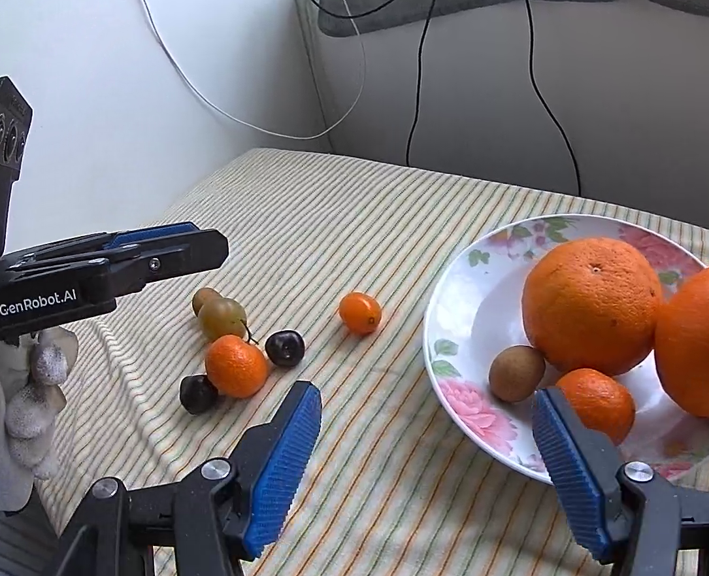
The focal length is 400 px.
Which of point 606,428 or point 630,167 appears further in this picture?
point 630,167

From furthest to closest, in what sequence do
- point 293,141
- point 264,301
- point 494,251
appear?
point 293,141
point 264,301
point 494,251

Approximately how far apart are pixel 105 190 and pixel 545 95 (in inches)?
20.94

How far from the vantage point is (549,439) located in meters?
0.089

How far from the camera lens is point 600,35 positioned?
1.005 feet

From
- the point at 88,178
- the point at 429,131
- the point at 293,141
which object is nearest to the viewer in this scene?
the point at 88,178

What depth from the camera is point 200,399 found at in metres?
0.222

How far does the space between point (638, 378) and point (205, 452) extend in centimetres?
24.4

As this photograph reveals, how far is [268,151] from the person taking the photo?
1.657ft

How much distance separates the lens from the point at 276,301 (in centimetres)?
29.2

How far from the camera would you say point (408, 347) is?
234 mm

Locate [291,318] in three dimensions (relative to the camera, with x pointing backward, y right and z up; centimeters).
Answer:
(-27.6, -4.4, -2.1)

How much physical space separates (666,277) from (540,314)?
10.5 cm

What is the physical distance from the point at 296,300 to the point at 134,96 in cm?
34.5

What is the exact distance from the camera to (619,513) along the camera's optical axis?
0.184 feet

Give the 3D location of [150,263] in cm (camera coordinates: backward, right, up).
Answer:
(-15.8, -8.9, 1.0)

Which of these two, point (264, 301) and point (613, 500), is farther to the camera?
point (264, 301)

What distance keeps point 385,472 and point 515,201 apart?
0.239 m

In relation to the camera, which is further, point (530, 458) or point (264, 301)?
point (264, 301)

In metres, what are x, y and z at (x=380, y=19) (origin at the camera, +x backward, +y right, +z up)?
(-0.448, 0.020, 0.354)

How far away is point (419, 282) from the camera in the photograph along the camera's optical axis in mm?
270

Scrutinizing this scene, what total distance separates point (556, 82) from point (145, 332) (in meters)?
0.492

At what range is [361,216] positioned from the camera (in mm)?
339
